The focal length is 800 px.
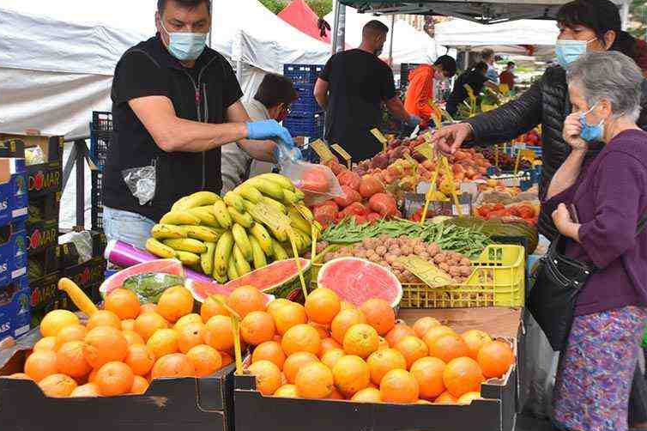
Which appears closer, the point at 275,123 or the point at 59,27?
the point at 275,123

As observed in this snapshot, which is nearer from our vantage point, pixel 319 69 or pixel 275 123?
pixel 275 123

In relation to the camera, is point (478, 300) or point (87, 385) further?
point (478, 300)

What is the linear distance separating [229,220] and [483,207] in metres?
2.03

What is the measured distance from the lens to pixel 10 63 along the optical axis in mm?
6943

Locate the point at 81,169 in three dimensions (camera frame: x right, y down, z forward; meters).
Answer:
(-2.11, -0.40, 6.93)

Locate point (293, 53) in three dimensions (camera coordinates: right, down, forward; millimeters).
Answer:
(-475, -2525, 12404)

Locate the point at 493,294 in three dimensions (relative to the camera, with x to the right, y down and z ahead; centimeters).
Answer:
(66, 30, 308)

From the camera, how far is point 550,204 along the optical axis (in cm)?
347

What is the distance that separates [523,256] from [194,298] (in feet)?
4.24

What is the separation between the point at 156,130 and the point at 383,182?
2.16 metres

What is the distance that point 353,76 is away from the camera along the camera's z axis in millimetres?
7555

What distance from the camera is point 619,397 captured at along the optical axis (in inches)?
122

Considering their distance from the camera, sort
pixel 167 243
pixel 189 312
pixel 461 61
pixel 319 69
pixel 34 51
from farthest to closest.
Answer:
pixel 461 61
pixel 319 69
pixel 34 51
pixel 167 243
pixel 189 312

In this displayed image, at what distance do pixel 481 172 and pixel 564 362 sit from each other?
373cm

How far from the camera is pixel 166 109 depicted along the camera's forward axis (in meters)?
3.68

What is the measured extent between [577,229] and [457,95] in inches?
352

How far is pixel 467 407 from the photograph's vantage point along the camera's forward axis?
2124mm

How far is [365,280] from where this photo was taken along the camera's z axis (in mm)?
3020

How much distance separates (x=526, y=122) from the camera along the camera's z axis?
418 cm

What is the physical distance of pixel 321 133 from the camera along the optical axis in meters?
11.4

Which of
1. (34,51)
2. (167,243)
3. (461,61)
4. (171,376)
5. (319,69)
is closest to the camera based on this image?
(171,376)

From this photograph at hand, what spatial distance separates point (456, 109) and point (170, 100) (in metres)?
8.20
